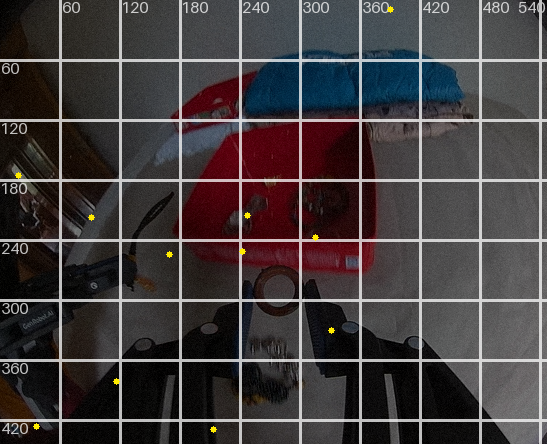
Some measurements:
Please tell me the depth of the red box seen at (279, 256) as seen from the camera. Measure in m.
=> 0.24 metres
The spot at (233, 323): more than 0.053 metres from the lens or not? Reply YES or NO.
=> YES
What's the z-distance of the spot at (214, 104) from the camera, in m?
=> 0.52 metres
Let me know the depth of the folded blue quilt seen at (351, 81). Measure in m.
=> 0.35 metres
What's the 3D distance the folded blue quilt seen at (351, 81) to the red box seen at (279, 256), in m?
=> 0.36 metres
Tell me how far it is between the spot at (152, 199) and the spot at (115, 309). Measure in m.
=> 0.27 metres
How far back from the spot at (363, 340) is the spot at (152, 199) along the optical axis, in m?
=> 0.41 metres
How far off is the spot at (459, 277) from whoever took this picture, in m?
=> 0.19 metres
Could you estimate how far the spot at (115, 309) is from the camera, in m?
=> 0.32 metres
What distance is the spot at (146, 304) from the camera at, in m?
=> 0.30 metres
